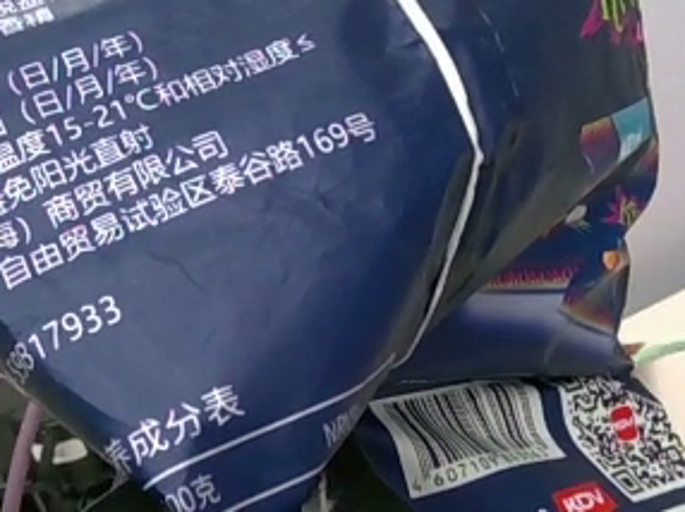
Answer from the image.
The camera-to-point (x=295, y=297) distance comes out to ten centimetres.
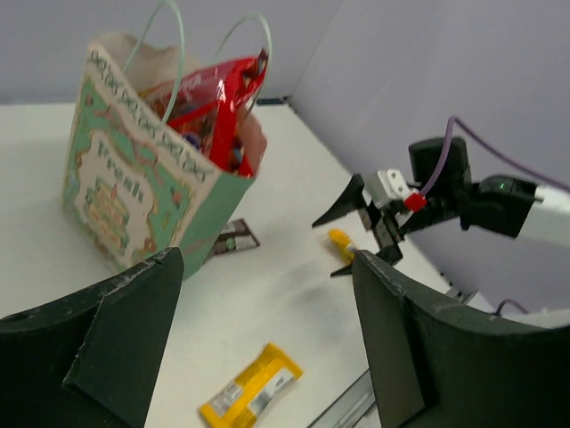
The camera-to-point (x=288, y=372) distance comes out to fifty centimetres.
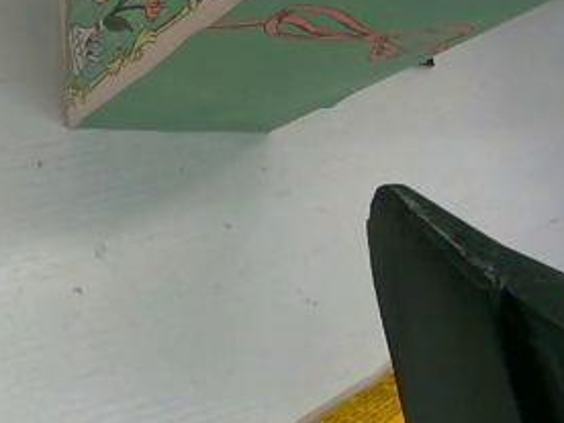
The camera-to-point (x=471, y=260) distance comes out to eleven centimetres.
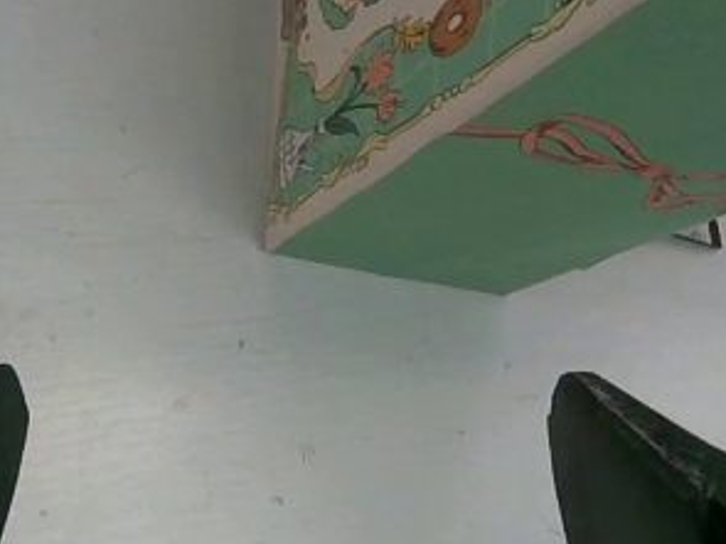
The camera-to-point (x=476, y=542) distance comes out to thirty-seven centimetres.
